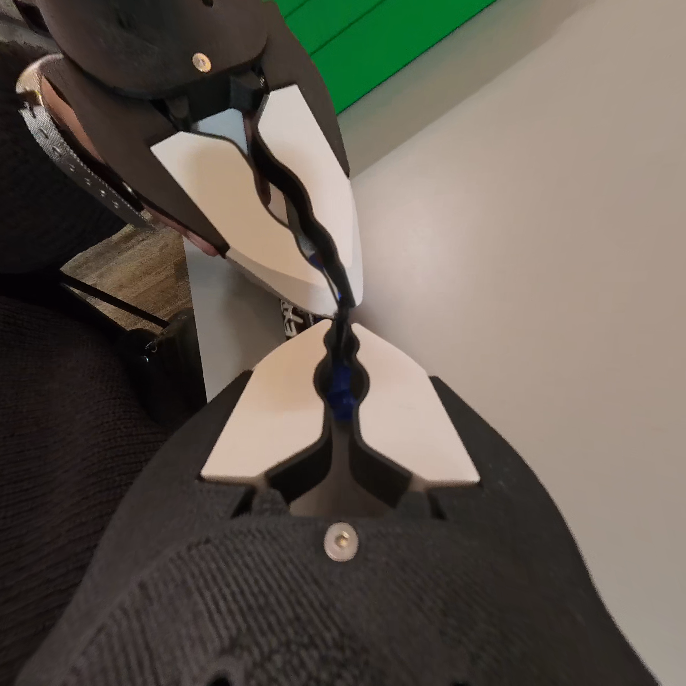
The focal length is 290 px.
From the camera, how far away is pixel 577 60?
0.20m

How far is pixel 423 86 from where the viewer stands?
243 millimetres

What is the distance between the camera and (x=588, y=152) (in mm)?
175

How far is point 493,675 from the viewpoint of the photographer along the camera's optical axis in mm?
38

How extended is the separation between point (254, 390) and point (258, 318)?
0.424 feet

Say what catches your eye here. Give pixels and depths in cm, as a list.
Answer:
- grey watch strap (74, 163): 15.1 cm
- green panel (371, 44): 23.2 cm
- blue marker cap (341, 389): 14.0 cm

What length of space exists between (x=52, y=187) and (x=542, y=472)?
32.5 centimetres

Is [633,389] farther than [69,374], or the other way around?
[69,374]

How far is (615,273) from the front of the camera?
14.6cm

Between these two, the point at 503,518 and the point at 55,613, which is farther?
the point at 55,613

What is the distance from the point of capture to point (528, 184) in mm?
180

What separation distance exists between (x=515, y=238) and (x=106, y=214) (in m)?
0.29

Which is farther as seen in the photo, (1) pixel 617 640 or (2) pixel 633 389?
(2) pixel 633 389

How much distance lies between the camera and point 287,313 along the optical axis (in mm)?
166

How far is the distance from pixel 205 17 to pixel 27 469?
0.24 m

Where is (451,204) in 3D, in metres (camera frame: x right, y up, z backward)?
(0.073, 0.093, -0.193)

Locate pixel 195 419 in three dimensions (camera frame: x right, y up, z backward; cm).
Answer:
(-4.0, -2.1, -7.9)

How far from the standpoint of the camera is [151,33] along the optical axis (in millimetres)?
96
